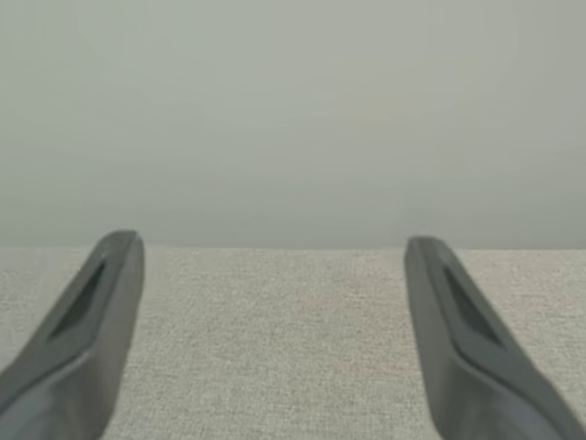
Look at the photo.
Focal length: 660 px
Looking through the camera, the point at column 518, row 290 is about 39.5 cm away.
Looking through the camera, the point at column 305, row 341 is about 35.2 cm away.
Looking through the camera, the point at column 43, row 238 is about 73.5 cm away.
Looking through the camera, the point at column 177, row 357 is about 34.3 cm away.
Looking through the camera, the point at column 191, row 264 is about 44.1 cm away.
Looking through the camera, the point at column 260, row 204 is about 65.6 cm away.
